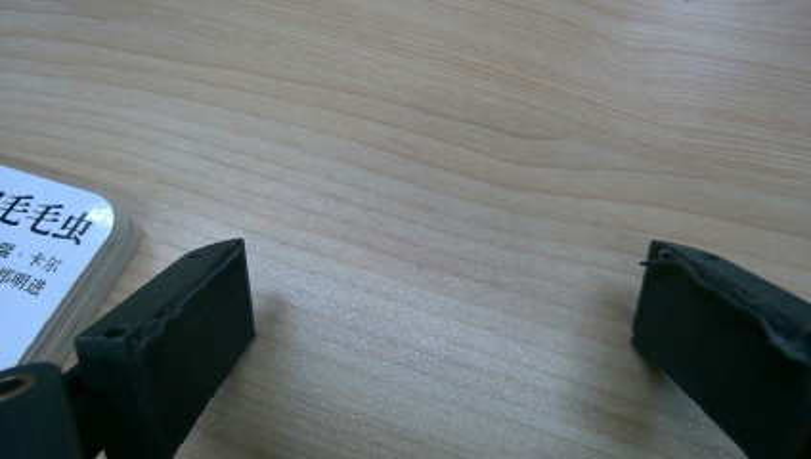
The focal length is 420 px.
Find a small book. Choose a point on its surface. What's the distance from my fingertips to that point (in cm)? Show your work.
Where the fingertips would meet: pixel (437, 253), depth ≈ 11.2 cm
Small book: pixel (69, 234), depth ≈ 9.7 cm
Ahead = object depth − fingertip depth = 9.7 − 11.2 = -1.5 cm
Right of the fingertips ≈ -8.7 cm
Down from the fingertips ≈ -0.5 cm
Total distance = √(ahead² + right² + down²) = √((-1.5)² + (-8.7)² + (-0.5)²) = 8.8 cm
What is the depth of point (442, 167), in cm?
11.8
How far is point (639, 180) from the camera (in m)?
0.115
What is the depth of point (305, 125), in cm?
12.5
